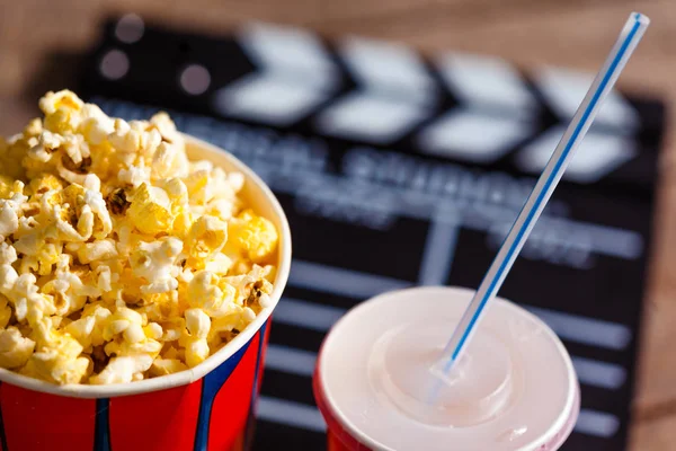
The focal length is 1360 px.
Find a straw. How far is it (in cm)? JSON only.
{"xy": [543, 188], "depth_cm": 42.0}
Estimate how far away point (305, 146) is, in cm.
59.2
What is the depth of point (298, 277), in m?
0.55
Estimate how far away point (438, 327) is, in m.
0.47
